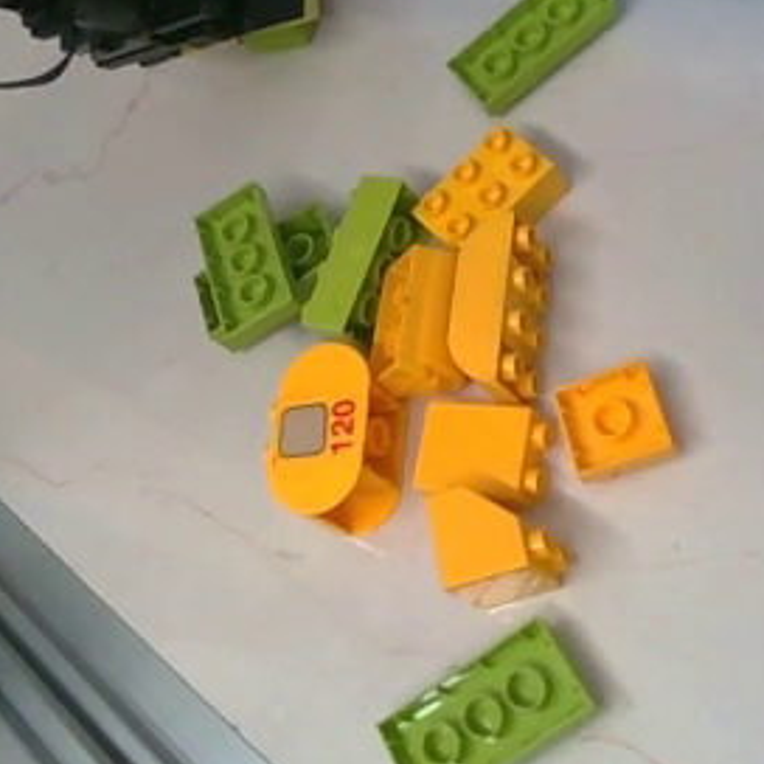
**Question:** To turn away from the small orange square near (616, 428), should the wrist camera pan right or left?
**Answer:** left

**Question:** If the small orange square near (616, 428) were nudged away from the picture's centre line, which way would it travel, right or left?
**Answer:** right

